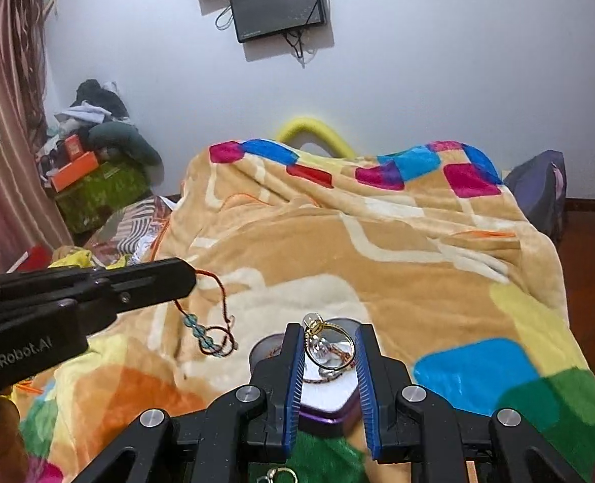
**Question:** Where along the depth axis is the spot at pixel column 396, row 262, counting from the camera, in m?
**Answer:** 0.337 meters

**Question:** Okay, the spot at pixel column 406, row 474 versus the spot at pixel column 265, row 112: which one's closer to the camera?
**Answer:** the spot at pixel column 406, row 474

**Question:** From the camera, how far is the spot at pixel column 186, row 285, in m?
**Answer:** 0.144 meters

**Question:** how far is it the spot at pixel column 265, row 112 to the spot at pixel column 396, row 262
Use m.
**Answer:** 1.275 meters

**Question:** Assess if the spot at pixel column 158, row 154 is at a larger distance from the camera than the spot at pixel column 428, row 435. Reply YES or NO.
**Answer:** YES

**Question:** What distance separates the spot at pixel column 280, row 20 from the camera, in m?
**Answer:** 1.072 meters

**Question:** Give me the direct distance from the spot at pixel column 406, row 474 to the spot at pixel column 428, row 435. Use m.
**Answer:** 0.140 meters

